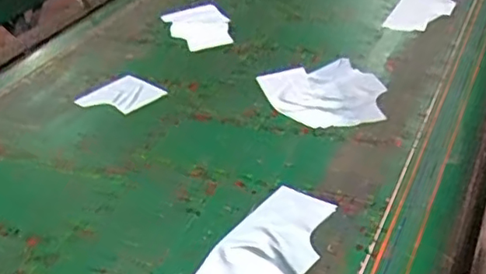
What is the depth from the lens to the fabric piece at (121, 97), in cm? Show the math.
Opposite edges: (74, 102), (167, 92)
Actual span parallel to the image plane ≈ 21.1 cm
Span in the image = √((167 - 74)² + (102 - 92)²) = 94 px
Focal length ≈ 570 px
Depth = focal length × actual span / span in the image = 570 × 21.1 / 94 = 127.9 cm
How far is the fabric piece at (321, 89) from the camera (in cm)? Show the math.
Opposite edges: (272, 105), (384, 85)
Actual span parallel to the image plane ≈ 24.2 cm
Span in the image = √((384 - 272)² + (105 - 85)²) = 114 px
Depth = focal length × actual span / span in the image = 570 × 24.2 / 114 = 121.0 cm
